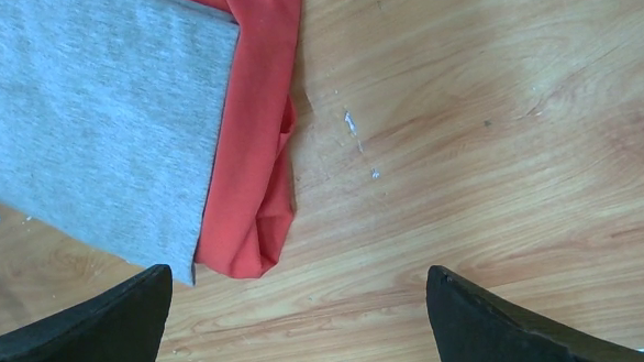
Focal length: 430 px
**Question:** from the fingertips, is the red-and-grey cloth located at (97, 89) under 7 centimetres away
**Answer:** No.

